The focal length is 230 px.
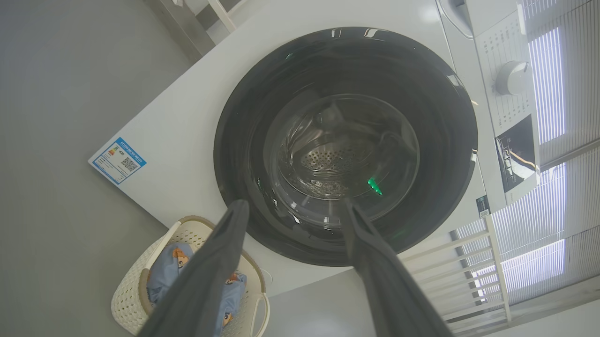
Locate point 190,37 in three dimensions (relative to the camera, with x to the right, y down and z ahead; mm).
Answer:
(-506, -656, 1038)

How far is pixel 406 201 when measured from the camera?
484mm

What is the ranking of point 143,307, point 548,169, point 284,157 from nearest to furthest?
point 143,307
point 284,157
point 548,169

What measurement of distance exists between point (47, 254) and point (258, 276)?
16.27 inches

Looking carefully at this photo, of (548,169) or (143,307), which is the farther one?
(548,169)

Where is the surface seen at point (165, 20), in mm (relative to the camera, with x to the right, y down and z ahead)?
(-614, -728, 1018)

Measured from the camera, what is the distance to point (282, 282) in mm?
667

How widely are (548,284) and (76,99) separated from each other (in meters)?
3.543

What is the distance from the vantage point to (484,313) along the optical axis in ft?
7.416

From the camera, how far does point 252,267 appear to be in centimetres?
60.1

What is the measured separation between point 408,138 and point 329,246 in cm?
28.9

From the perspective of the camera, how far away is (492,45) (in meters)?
0.352

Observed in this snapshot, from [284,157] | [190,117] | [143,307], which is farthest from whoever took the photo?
[284,157]

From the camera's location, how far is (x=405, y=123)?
41.4cm

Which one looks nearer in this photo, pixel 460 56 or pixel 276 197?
pixel 460 56

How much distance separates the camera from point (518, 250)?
1.893 metres

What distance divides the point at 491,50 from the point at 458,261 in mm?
2009

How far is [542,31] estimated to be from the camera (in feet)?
3.829

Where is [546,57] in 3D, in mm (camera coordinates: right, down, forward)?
(1354, -679, 1192)

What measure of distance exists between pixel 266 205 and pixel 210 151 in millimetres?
155

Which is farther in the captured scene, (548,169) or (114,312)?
(548,169)

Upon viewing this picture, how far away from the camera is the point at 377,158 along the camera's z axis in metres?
0.492

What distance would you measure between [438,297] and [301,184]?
2314 millimetres
